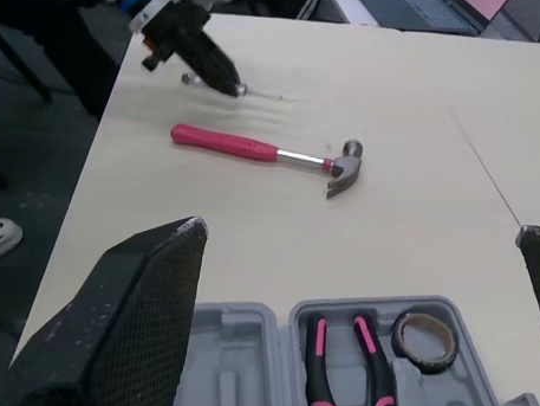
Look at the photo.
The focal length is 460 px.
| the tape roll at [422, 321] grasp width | 43 millimetres |
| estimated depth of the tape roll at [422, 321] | 316 millimetres |
